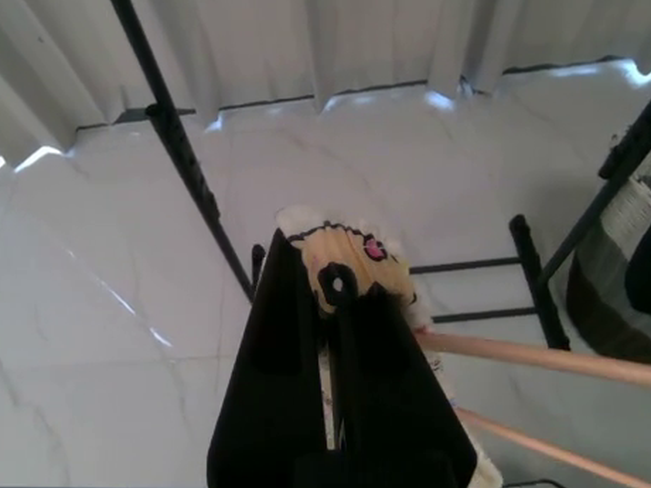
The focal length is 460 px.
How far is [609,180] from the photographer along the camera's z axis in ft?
2.815

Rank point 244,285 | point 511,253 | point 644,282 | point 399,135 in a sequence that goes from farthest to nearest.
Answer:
point 399,135 → point 511,253 → point 244,285 → point 644,282

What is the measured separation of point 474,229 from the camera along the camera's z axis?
4.372 feet

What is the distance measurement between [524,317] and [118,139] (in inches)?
55.50

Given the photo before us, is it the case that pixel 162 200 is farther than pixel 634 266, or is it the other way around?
pixel 162 200

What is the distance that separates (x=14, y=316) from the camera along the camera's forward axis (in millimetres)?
1256

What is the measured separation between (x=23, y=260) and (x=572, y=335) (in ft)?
5.112

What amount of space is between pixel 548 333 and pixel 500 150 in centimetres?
58.5

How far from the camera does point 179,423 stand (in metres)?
1.094

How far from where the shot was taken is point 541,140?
4.840ft

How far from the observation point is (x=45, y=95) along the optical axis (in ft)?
4.703

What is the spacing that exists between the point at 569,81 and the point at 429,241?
2.548ft

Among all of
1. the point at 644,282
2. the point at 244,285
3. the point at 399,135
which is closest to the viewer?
the point at 644,282

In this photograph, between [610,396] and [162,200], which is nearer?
[610,396]

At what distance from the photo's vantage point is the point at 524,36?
147.7 centimetres

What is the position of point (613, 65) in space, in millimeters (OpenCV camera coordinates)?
(932, -583, 1599)

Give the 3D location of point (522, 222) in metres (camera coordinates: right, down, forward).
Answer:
(0.525, -0.057, 1.297)

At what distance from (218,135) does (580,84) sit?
47.34 inches

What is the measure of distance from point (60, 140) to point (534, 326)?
1.585 metres

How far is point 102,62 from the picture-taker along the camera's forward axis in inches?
55.85

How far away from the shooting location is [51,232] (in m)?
1.395

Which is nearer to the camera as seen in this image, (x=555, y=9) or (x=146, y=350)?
(x=146, y=350)

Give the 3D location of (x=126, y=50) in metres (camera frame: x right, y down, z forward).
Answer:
(-0.621, -0.608, 1.368)
